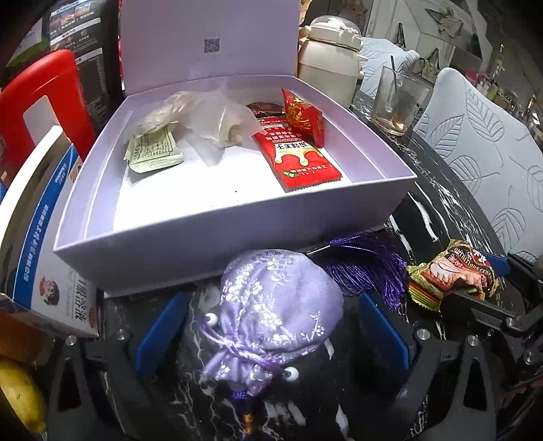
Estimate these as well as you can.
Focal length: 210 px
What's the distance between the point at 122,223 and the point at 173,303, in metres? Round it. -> 0.08 m.
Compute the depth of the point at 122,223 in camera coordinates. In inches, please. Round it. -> 5 in.
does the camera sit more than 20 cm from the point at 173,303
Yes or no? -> No.
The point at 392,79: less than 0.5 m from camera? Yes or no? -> Yes.
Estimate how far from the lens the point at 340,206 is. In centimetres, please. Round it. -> 11 cm.
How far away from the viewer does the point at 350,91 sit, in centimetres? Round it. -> 24 cm.
